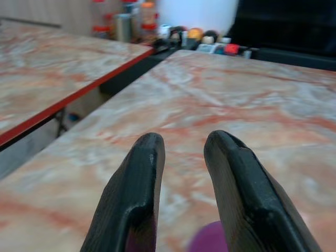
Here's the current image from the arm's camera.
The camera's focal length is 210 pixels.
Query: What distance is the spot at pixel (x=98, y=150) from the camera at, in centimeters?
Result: 35.8
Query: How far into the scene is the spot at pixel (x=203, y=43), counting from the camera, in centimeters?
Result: 130.0
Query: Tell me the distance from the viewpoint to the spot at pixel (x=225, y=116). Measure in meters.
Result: 0.449
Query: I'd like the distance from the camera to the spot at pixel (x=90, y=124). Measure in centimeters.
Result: 42.0
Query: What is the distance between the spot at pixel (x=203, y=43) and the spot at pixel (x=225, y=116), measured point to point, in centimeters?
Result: 98.3
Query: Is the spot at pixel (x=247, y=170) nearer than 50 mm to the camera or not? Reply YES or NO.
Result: NO
